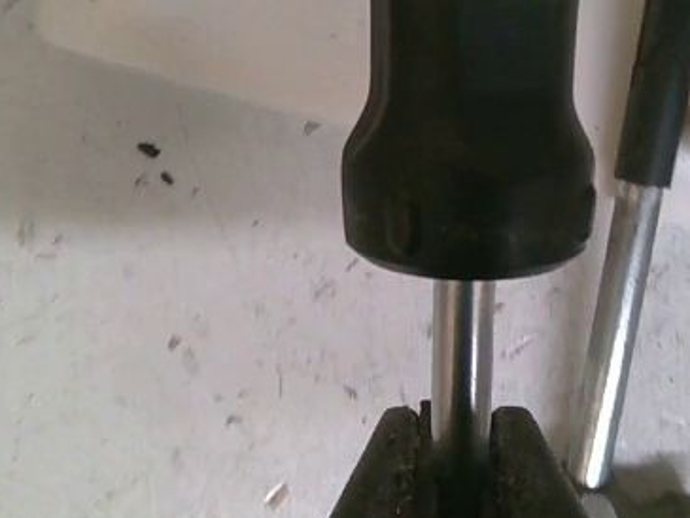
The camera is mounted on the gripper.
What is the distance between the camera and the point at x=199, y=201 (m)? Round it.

0.17 m.

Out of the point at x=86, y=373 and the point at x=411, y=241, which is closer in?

The point at x=411, y=241.

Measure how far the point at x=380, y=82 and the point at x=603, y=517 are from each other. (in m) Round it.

0.12 m.

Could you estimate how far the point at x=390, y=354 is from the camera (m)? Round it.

0.17 m.

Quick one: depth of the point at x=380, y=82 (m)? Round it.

0.08 m.

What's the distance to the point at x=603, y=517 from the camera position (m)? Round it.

0.16 m.

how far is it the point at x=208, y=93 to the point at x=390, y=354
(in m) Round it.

0.07 m.

